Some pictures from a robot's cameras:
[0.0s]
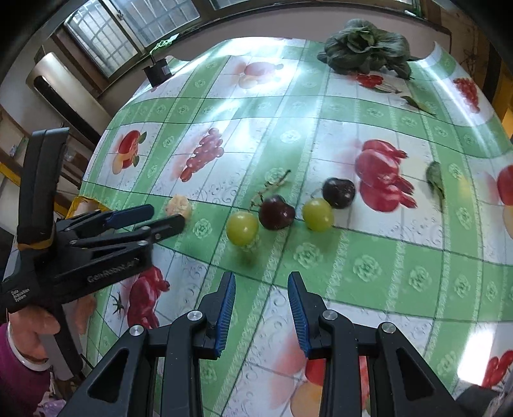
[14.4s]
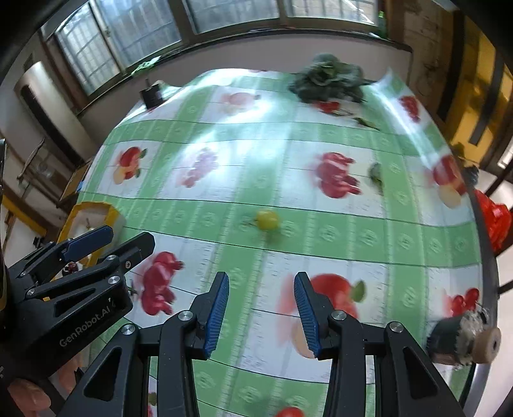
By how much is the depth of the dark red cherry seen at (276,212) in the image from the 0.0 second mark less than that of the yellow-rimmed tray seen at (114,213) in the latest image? 0.113 m
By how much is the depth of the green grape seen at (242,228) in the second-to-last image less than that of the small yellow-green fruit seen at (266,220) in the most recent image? 0.068 m
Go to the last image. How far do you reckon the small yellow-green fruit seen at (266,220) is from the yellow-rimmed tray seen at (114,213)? 0.252 m
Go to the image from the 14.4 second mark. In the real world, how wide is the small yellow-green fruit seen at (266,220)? 0.028 m
